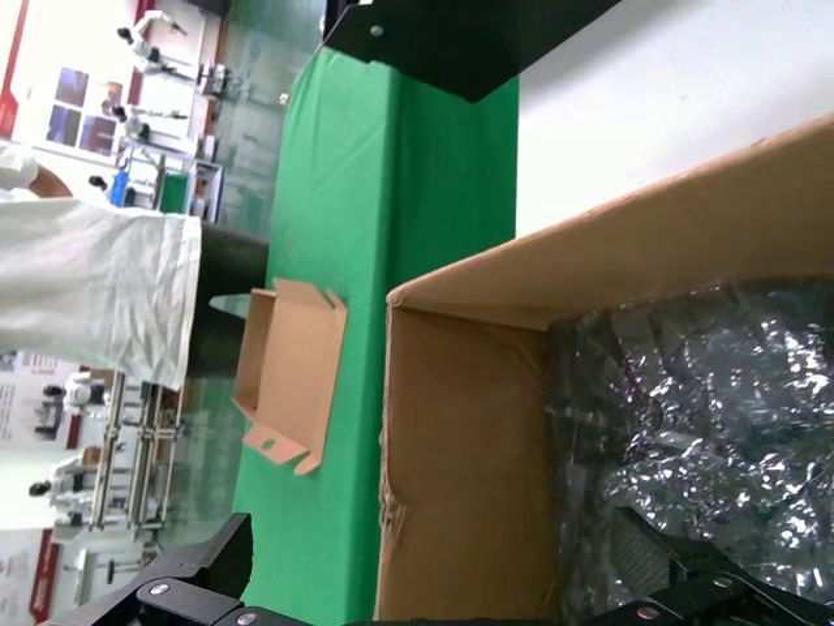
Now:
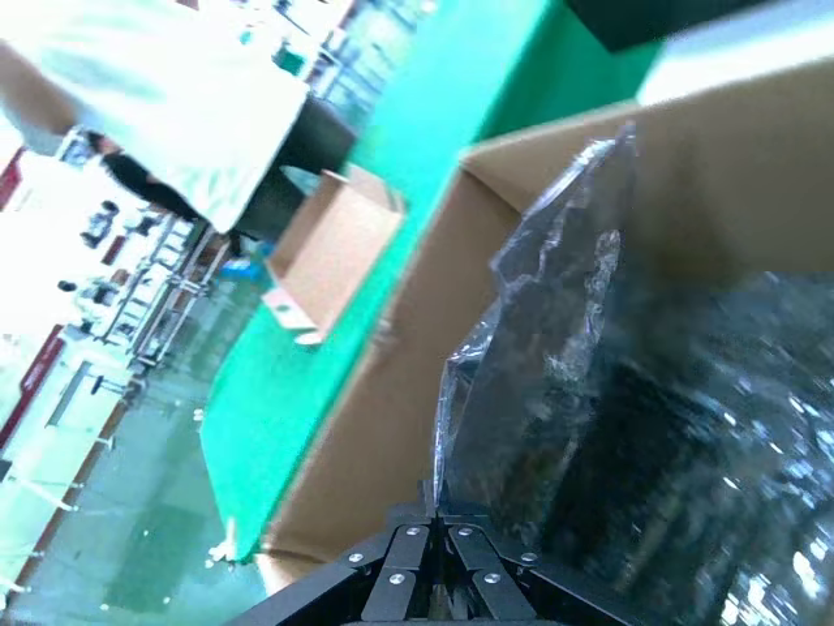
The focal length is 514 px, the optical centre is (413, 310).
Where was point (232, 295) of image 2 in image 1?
[210, 423]
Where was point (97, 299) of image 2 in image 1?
[76, 487]
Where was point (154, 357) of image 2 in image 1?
[158, 519]
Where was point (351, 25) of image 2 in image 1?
[216, 127]
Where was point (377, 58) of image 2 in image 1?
[252, 147]
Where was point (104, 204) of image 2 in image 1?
[47, 391]
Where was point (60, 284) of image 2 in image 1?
[33, 490]
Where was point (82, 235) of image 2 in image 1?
[37, 431]
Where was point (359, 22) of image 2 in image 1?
[222, 122]
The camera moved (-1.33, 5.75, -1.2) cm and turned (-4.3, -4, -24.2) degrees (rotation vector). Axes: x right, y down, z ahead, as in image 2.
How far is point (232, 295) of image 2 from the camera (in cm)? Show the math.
Same point in image 1: (210, 423)
Lens distortion: small
Without the rotation = (210, 423) rotated by (4.3, 4, 24.2) degrees = (231, 300)
Disparity in y = 300 - 295 = 5 px, too small to triangulate
Depth by eye: about 571.4 cm
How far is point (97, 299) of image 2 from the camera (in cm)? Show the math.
Same point in image 1: (76, 487)
Lens distortion: small
Without the rotation = (76, 487) rotated by (4.3, 4, 24.2) degrees = (96, 303)
Disparity in y = 303 - 299 = 4 px, too small to triangulate
Depth by eye: about 676.0 cm
